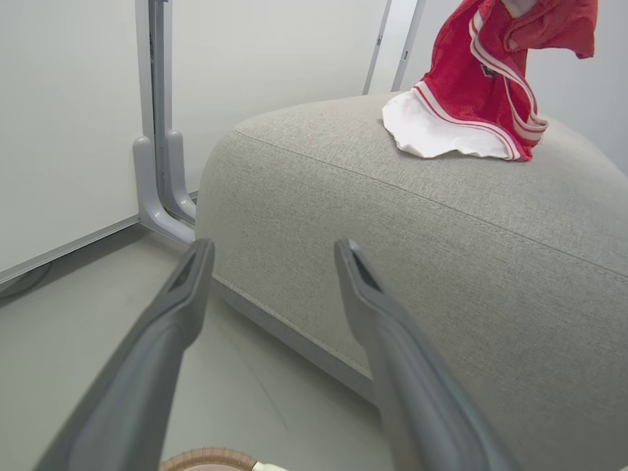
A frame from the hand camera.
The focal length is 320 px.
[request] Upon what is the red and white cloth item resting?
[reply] The red and white cloth item is resting on the grey upholstered piece of furniture.
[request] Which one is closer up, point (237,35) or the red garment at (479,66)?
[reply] The red garment at (479,66).
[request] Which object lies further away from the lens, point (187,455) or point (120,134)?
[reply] Point (120,134).
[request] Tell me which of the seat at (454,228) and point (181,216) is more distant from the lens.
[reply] Point (181,216).
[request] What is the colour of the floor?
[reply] Grey.
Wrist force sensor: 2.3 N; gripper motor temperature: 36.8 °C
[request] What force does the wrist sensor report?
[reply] 2.3 N.
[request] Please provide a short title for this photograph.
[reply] A robot gripper facing upholstered furniture and a piece of fabric.
